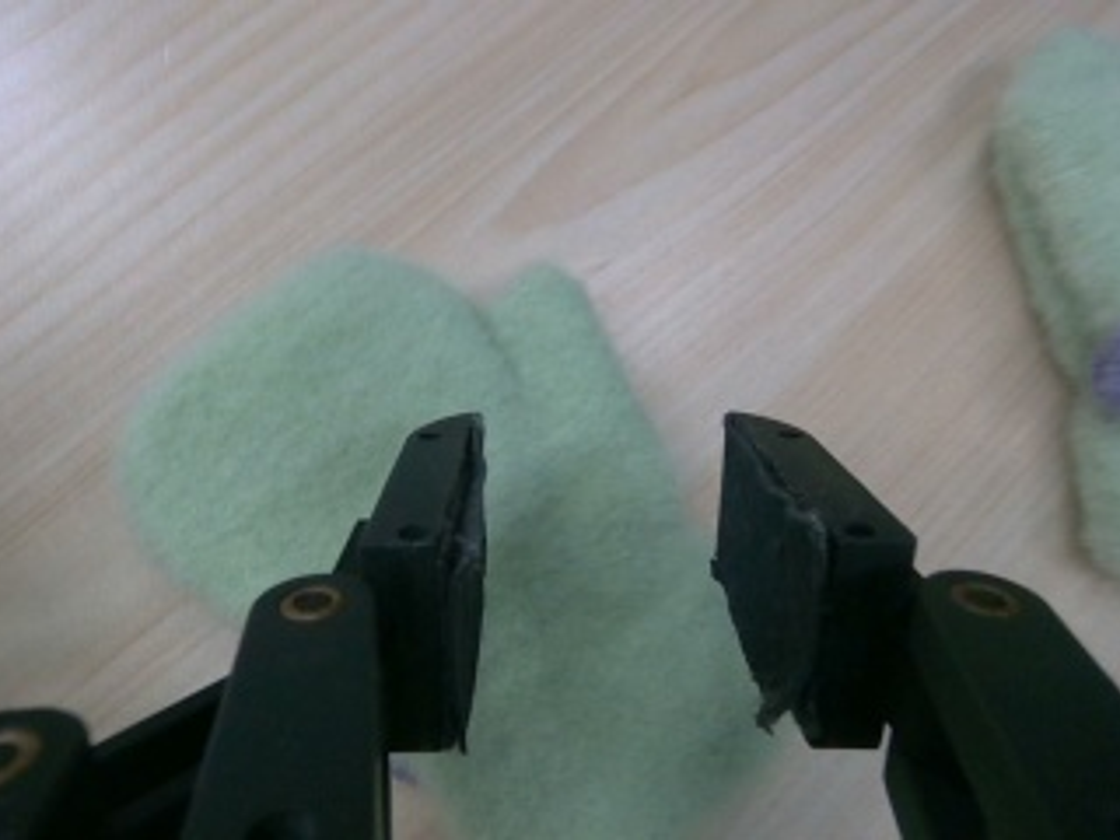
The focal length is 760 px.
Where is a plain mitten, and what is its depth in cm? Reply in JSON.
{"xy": [379, 435], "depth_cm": 12.7}
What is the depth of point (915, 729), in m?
0.071
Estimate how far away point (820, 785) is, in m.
0.130
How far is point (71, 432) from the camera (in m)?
0.151
